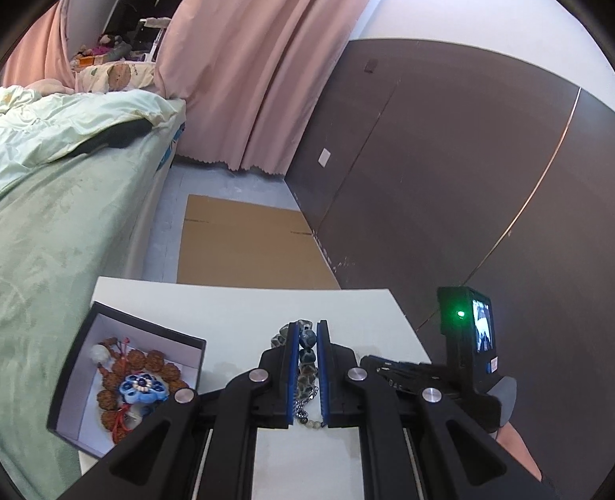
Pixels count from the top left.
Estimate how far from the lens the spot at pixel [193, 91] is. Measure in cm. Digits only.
113.9
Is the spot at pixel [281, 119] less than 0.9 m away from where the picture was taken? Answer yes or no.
No.
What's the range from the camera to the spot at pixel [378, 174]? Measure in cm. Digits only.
97.3
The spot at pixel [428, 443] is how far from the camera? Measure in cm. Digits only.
4.4
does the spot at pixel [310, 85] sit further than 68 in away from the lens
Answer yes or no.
No.
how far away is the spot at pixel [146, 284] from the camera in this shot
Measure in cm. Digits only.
24.0
